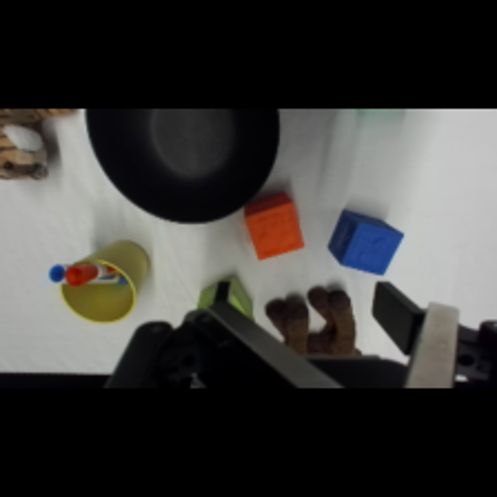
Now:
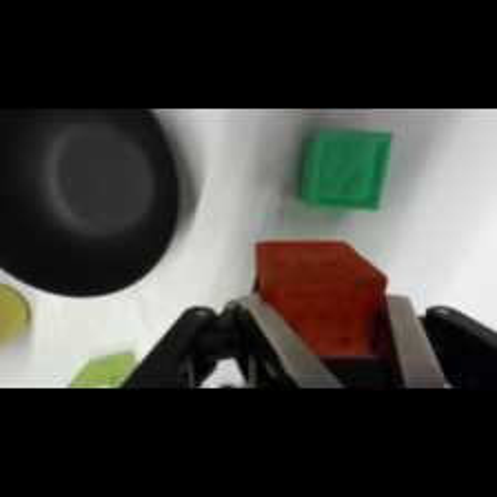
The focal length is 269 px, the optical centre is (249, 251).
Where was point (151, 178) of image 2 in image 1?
[230, 119]
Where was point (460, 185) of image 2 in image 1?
out of view
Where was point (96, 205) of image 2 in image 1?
[189, 154]
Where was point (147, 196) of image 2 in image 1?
[229, 136]
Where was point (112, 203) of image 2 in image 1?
[201, 149]
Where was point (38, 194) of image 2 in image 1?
[144, 153]
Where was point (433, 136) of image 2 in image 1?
out of view
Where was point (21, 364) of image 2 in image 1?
[148, 305]
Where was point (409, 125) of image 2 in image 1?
out of view
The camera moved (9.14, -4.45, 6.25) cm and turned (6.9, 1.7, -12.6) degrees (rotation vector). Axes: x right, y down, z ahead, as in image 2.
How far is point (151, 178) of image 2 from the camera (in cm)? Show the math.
Same point in image 1: (230, 119)
Lens distortion: small
Without the rotation = (230, 119) rotated by (-6.9, -1.7, 12.6) degrees = (248, 155)
Shift in x = 248 - 151 = 97 px
Pixels from centre = 248 - 249 = -1 px
Depth = (focal length × move right - pixels from centre × move ahead) / shift = (269 × 9.14 - (-1) × 6.25) / 97 = (2458.66 - (-6.25)) / 97 = 2464.91 / 97 = 25.4 cm
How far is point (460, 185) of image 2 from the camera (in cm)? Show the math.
Same point in image 1: out of view, so can't triangulate
Depth by eye ≈ 25.1 cm
